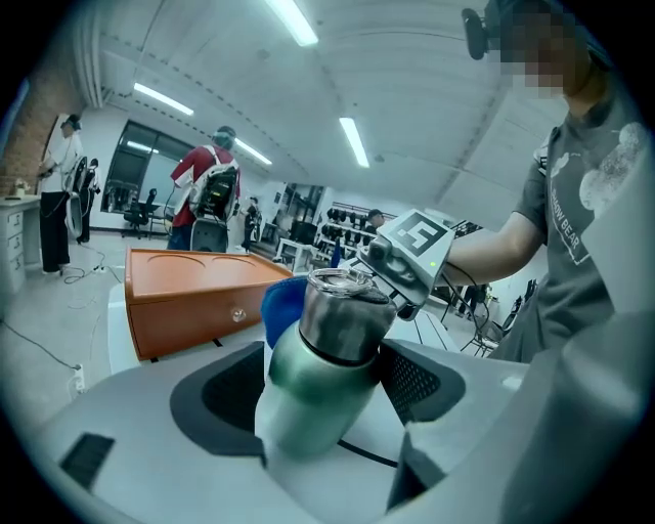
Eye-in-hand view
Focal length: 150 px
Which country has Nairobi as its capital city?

Nairobi is the capital of Kenya.

The spot at <418, 249>: more than 10 cm from the lens or not?

Yep

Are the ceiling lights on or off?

Switched on

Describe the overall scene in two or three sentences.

A wide fisheye view shows a bright indoor workspace with a white ceiling, strip lights and several people standing around. In the foreground, a shiny bottle sits between dark gripper pads, next to an orange box-like object. A person in a dark printed T-shirt stands on the right holding a device with a black-and-white square marker.

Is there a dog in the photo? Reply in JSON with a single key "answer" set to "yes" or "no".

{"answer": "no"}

